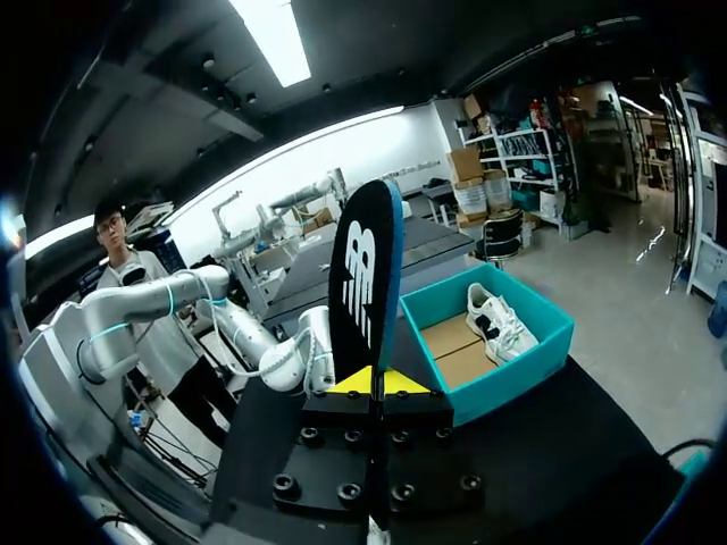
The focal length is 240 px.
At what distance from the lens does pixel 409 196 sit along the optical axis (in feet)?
13.548

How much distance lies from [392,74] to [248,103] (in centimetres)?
277.2

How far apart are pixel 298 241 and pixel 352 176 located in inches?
62.04

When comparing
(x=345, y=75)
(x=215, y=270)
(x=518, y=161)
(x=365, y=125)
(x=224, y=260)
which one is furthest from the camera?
(x=365, y=125)

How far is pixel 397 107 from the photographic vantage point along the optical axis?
3.731 metres

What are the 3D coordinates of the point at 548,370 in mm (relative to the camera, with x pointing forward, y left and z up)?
(391, -362, -196)

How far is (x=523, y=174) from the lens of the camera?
2839 millimetres

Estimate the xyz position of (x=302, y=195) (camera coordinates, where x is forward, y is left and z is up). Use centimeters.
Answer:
(142.7, 49.8, 54.4)

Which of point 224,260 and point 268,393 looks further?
point 224,260

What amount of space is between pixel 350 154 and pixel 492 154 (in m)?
2.632

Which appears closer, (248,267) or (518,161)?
(248,267)

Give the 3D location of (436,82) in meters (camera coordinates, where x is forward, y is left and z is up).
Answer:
(3.523, -1.167, 4.022)

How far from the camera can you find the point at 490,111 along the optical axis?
2677 millimetres

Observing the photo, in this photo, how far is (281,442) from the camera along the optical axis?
1.587 ft

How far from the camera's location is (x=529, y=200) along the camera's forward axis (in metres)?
2.913

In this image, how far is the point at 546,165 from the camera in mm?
2250

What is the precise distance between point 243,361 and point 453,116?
528.8cm

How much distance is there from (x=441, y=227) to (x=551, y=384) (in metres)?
1.417

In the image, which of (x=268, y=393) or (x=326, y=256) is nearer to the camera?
(x=268, y=393)

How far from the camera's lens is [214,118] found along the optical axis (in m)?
2.071

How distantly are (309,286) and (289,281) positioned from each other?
391mm

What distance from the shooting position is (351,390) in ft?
0.290

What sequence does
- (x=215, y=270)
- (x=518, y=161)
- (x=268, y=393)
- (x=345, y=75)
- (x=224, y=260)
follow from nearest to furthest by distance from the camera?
(x=215, y=270) < (x=268, y=393) < (x=224, y=260) < (x=518, y=161) < (x=345, y=75)
